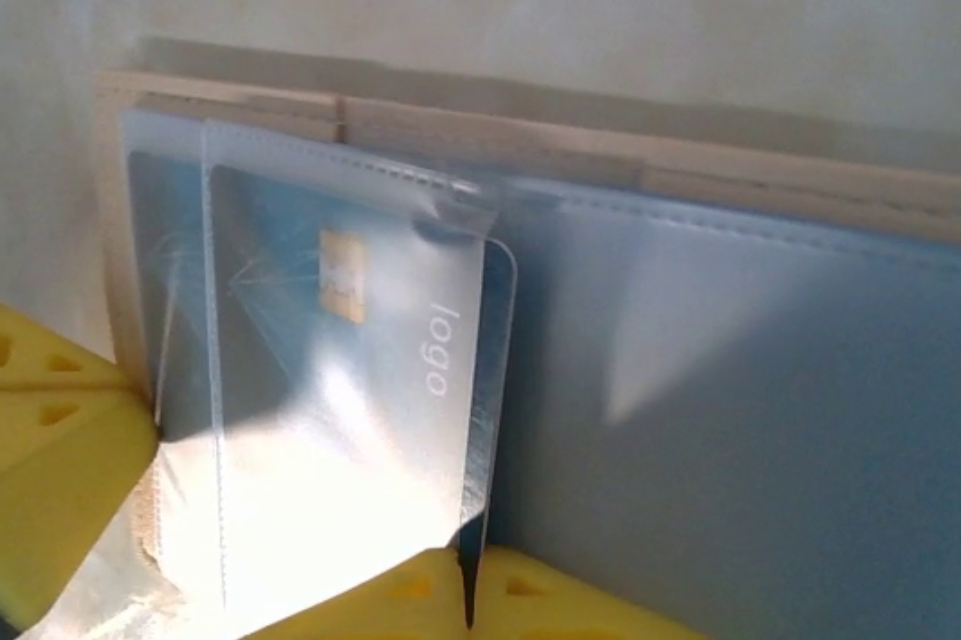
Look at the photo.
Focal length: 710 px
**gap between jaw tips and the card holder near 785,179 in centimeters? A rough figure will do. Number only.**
6

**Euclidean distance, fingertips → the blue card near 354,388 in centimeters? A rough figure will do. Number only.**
3

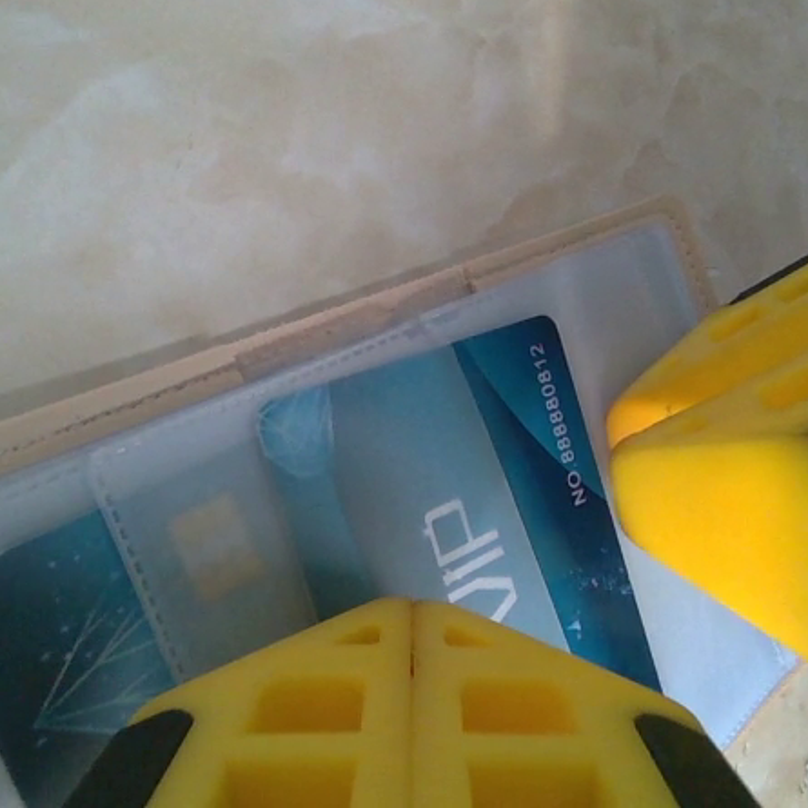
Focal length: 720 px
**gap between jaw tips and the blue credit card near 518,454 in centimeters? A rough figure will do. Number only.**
3

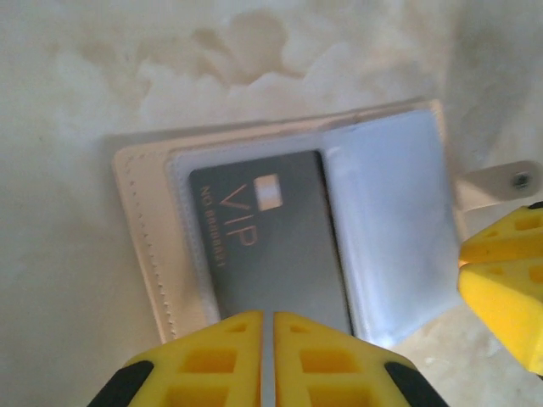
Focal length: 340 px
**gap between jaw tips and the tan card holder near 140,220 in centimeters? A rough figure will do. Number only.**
5

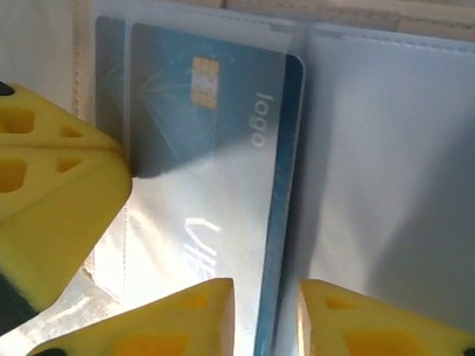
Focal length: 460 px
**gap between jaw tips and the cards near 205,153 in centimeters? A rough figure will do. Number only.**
4

